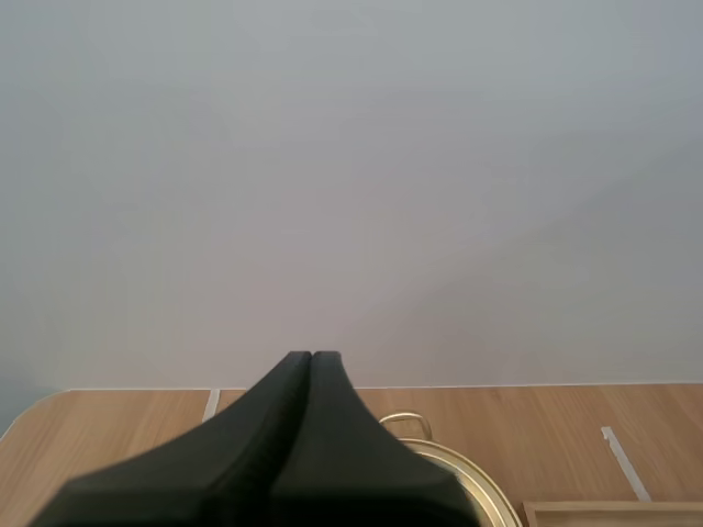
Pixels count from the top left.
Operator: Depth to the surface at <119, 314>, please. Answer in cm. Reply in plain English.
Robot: The camera is 44.7 centimeters from the surface at <119, 314>.
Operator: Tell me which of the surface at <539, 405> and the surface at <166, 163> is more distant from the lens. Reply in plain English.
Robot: The surface at <539, 405>, I'd say.
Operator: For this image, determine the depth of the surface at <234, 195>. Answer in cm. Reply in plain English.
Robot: Roughly 36.6 centimeters.
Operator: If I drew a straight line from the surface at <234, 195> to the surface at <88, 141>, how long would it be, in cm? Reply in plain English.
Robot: About 11.8 centimeters apart.
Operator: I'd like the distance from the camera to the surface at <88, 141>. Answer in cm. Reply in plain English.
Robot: 33.4 centimeters or so.
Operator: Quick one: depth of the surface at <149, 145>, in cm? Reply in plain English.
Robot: About 33.7 centimeters from the camera.
